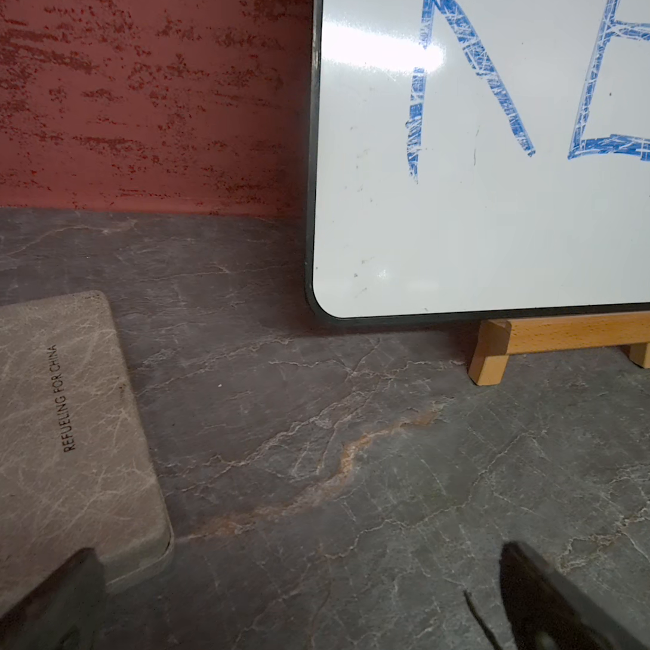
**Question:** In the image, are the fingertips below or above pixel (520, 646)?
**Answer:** Above.

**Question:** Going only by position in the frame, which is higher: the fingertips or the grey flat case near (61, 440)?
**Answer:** The grey flat case near (61, 440).

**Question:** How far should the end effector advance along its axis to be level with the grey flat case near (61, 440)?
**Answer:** About 7.7 centimetres.

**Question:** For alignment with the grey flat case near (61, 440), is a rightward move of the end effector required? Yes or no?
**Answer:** No.

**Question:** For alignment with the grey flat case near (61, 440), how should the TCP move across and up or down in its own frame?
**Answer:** Left by 10.6 centimetres, then down by 3.1 centimetres.

